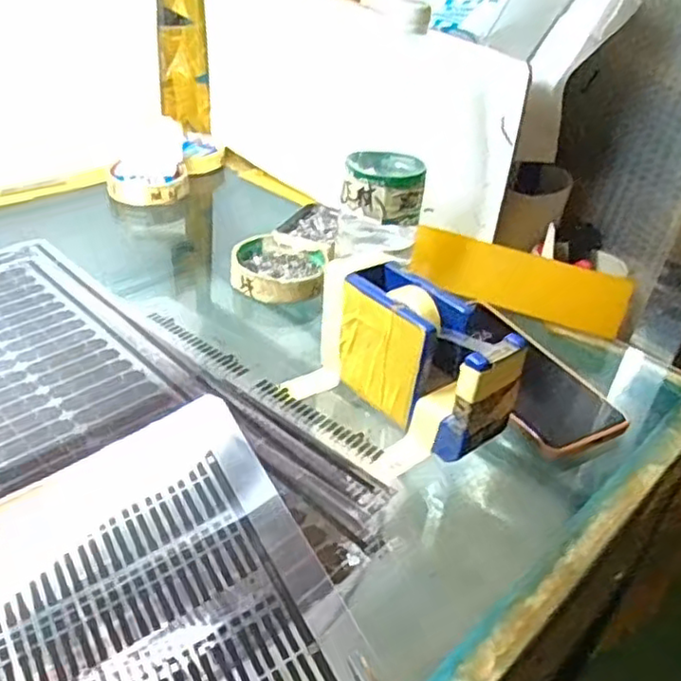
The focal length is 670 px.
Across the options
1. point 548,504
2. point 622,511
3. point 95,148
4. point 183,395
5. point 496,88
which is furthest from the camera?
point 95,148

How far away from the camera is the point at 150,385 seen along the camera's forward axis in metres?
0.45

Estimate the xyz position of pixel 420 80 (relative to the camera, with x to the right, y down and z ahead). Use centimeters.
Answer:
(7.0, -22.8, 58.7)

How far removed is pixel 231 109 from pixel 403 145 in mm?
263

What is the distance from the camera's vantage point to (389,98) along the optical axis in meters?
0.63

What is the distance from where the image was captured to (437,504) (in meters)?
0.43

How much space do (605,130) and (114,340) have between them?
466mm

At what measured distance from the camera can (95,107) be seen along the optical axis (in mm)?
772

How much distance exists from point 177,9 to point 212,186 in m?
0.21

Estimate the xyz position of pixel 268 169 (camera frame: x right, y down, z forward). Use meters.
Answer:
(-0.087, -0.207, 0.811)

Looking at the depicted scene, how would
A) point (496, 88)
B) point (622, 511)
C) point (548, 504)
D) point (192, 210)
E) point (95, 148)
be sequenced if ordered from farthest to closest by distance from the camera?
point (192, 210)
point (95, 148)
point (548, 504)
point (496, 88)
point (622, 511)

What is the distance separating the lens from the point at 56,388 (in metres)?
0.44

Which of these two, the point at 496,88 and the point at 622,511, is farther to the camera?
the point at 496,88

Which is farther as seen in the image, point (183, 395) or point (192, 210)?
point (192, 210)

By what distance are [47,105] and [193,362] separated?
1.530 ft

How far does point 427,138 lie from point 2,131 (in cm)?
46.3

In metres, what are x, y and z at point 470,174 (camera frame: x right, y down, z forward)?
(0.112, -0.142, 0.575)

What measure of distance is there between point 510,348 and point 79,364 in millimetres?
287

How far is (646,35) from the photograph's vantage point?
55.8 centimetres

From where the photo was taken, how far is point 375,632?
0.49 metres

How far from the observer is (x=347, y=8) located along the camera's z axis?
2.053 feet

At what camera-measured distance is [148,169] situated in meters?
0.72
